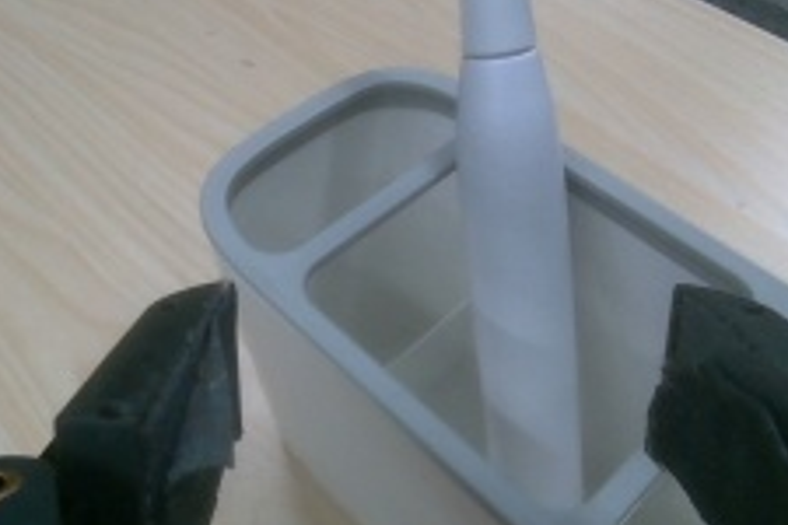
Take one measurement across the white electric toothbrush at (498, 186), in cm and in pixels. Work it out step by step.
True size ≈ 2.3 cm
Endpoints: (460, 189), (565, 181)
Apparent size = √((565 − 460)² + (189 − 181)²) = 105 px
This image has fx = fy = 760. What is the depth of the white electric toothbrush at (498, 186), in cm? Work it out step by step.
Distance from the camera = focal length × true size / apparent size = 760 × 2.3 / 105 = 16.6 cm
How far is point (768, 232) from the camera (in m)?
0.307
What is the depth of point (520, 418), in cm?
18.5
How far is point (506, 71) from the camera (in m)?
0.153
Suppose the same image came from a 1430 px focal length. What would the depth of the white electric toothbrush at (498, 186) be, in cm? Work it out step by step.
Distance from the camera = focal length × true size / apparent size = 1430 × 2.3 / 105 = 31.3 cm
